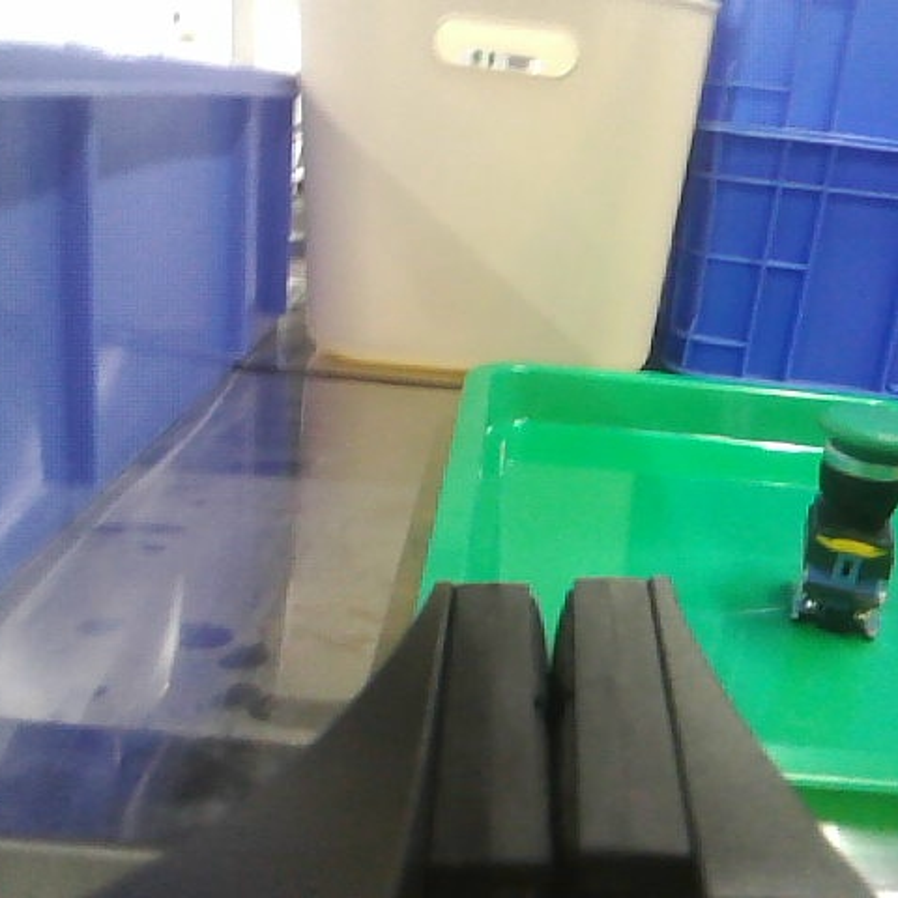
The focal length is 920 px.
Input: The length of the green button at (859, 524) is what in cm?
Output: ~8.0 cm
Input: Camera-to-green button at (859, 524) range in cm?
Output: ~31.3 cm
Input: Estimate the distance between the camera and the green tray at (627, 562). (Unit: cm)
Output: ~36.2 cm
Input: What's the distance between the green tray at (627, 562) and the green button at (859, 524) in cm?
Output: ~9.1 cm
